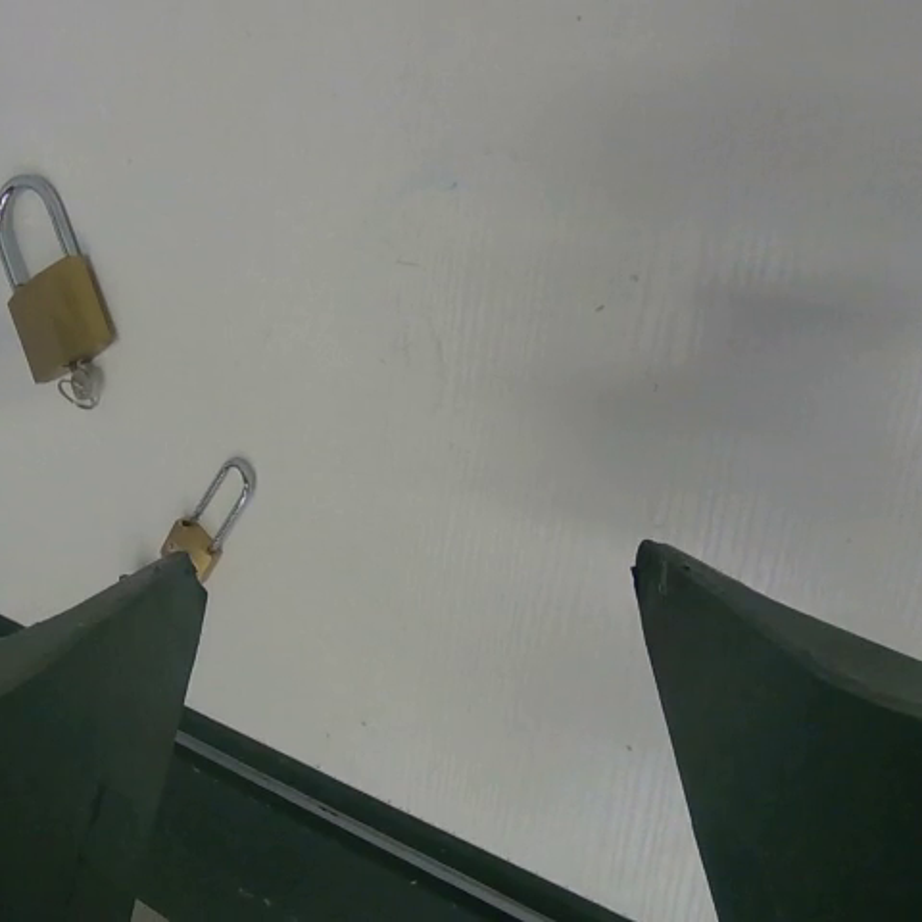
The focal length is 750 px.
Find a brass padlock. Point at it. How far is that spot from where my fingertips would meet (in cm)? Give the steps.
Where the fingertips would meet: pixel (417, 559), depth ≈ 14.9 cm
Brass padlock: pixel (58, 308), depth ≈ 40.2 cm
Forward = object depth − fingertip depth = 40.2 − 14.9 = 25.3 cm
Right of the fingertips ≈ -19.6 cm
Down from the fingertips ≈ -10.5 cm
Total distance = √(forward² + right² + down²) = √(25.3² + (-19.6)² + (-10.5)²) = 33.7 cm
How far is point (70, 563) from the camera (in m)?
0.473
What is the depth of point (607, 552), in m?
0.296
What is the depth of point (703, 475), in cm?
27.2
